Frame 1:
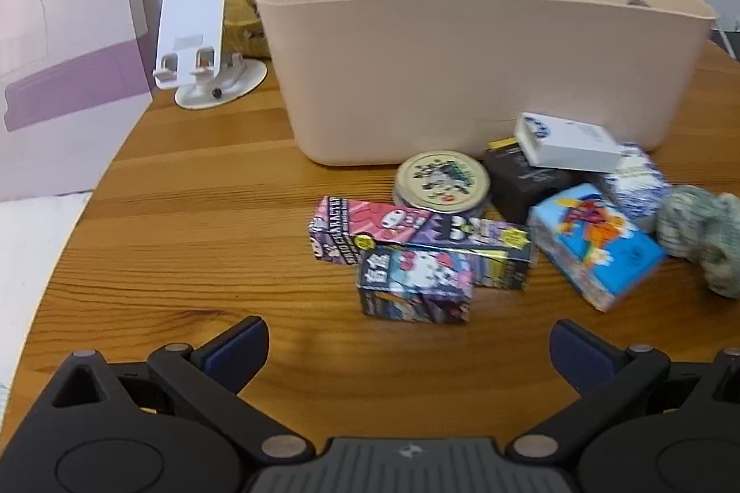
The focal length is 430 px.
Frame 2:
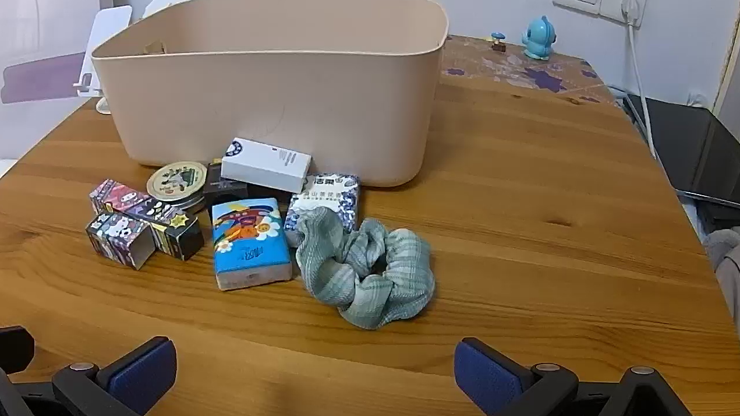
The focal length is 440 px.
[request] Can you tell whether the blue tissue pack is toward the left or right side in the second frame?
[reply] left
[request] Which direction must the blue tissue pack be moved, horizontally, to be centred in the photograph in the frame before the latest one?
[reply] left
